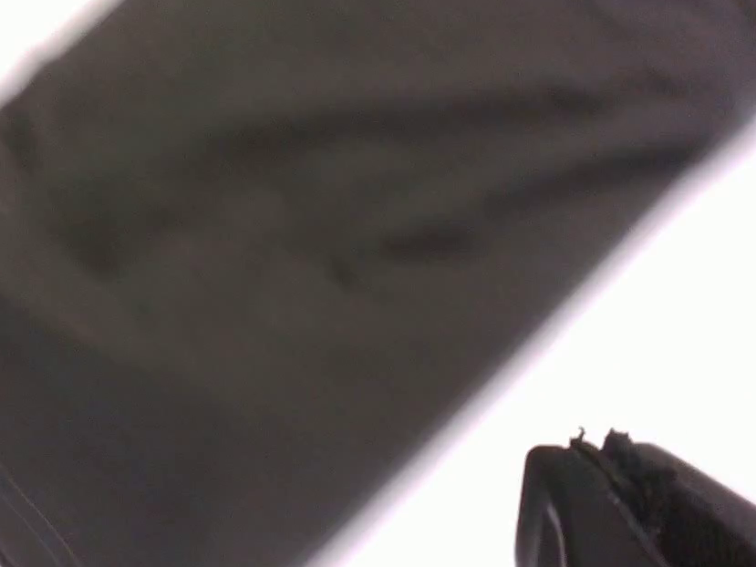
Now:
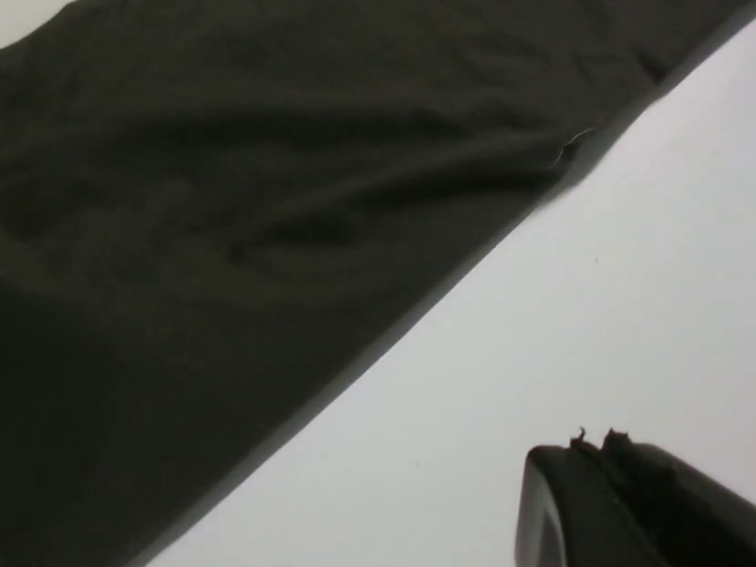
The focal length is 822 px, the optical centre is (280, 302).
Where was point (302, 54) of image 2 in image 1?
[395, 16]
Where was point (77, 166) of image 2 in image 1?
[150, 184]
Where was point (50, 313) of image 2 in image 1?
[141, 366]
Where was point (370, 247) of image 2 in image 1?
[499, 260]
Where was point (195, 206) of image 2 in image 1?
[289, 224]
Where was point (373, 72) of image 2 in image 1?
[484, 32]
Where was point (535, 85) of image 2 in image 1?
[687, 32]
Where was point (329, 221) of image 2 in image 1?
[448, 230]
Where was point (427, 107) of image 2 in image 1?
[554, 73]
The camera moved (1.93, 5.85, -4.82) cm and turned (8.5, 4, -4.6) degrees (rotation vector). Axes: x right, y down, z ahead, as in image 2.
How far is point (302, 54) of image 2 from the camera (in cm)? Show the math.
In image 1: (395, 16)
Lens distortion: small
Without the rotation = (395, 16) rotated by (-8.5, -4, 4.6) degrees = (350, 156)
Shift in y = 156 - 54 = 102 px
Pixels from centre = 156 - 302 = -146 px
Depth = (focal length * move down - pixels from centre * move ahead) / shift = (822 * 5.85 - (-146) * (-4.82)) / 102 = (4808.7 - 703.72) / 102 = 4104.98 / 102 = 40.2 cm
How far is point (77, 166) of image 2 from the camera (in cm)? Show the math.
In image 1: (150, 184)
Lens distortion: small
Without the rotation = (150, 184) rotated by (-8.5, -4, 4.6) degrees = (97, 294)
Shift in y = 294 - 166 = 128 px
Pixels from centre = 294 - 302 = -8 px
Depth = (focal length * move down - pixels from centre * move ahead) / shift = (822 * 5.85 - (-8) * (-4.82)) / 128 = (4808.7 - 38.56) / 128 = 4770.14 / 128 = 37.3 cm
